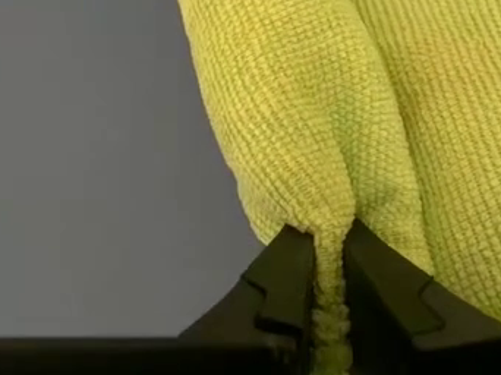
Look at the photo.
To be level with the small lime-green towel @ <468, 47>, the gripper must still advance 0.7 inches.
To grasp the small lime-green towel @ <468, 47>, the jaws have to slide right.
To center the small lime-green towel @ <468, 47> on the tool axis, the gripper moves 1.4 inches to the right and 1.6 inches up.
